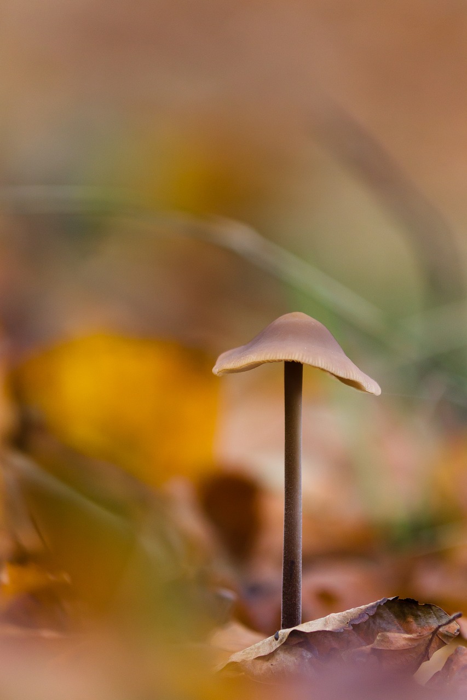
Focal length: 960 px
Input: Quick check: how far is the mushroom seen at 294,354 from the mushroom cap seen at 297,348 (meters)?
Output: They're about 0.002 m apart.
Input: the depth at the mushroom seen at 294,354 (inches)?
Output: It's 6.6 in away.
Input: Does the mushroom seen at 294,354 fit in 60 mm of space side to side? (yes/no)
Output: Yes.
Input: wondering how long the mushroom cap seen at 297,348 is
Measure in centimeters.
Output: 2.8 cm, roughly.
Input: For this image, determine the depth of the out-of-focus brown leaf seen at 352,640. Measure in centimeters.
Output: Around 16.5 cm.
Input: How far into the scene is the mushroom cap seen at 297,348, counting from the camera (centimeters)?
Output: It's roughly 17.1 cm from the lens.
